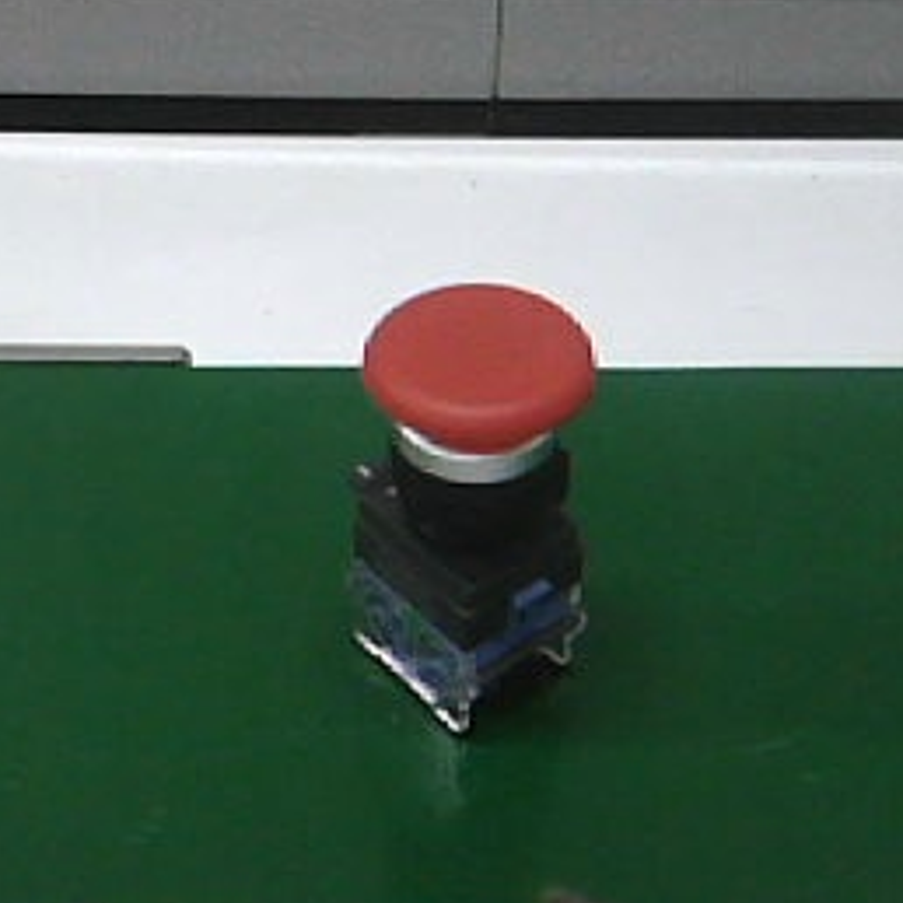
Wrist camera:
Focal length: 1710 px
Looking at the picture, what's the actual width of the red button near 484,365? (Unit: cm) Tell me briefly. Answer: The red button near 484,365 measures 3.7 centimetres across.
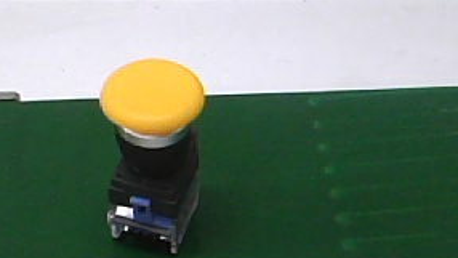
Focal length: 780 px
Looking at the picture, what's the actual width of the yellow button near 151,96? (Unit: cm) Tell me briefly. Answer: The yellow button near 151,96 measures 3.8 centimetres across.
